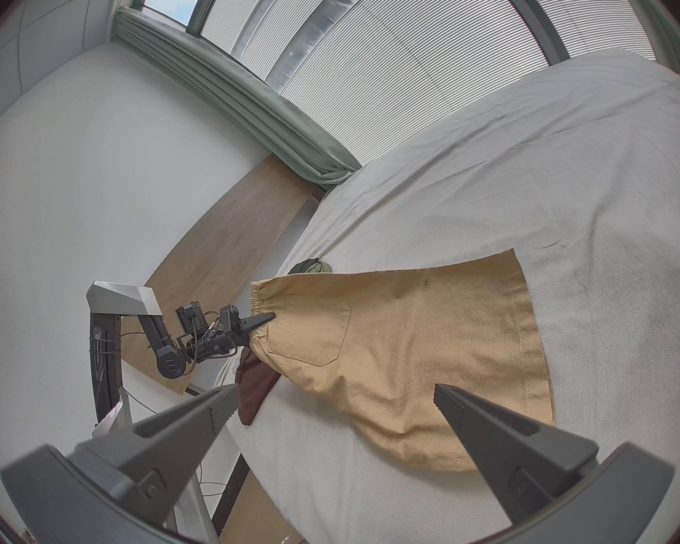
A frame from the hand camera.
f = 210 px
When pixel column 211, row 419 and pixel column 273, row 346 are compared by distance to the camera, the closer is pixel column 211, row 419.
Of pixel column 382, row 308 and pixel column 369, row 266, the more remote from the camera is pixel column 369, row 266.
Between pixel column 417, row 124 and pixel column 495, row 214, the one more in the foreground is pixel column 495, row 214.
The camera depth at pixel column 478, row 225 is 31 cm.
A straight line from pixel column 211, row 419 to pixel column 382, row 308 would be 29 cm long.
